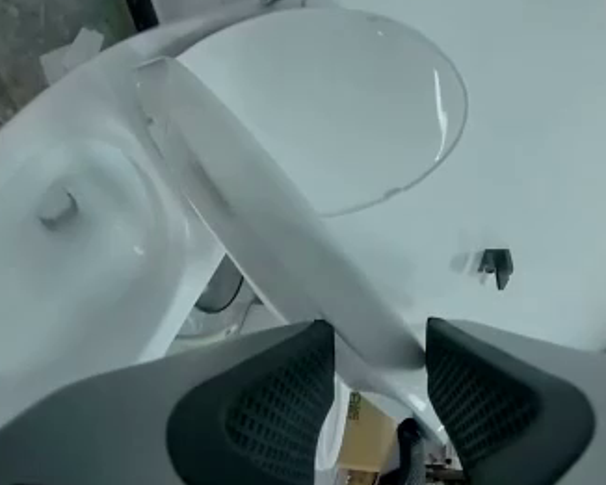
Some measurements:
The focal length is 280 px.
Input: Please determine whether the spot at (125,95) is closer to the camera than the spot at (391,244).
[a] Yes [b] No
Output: a
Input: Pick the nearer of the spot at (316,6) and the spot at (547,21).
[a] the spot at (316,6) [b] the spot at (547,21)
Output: a
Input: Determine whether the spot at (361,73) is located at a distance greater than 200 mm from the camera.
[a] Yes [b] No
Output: a
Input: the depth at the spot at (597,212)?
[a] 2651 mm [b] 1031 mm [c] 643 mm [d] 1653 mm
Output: c
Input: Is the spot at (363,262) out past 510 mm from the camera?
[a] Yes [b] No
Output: a
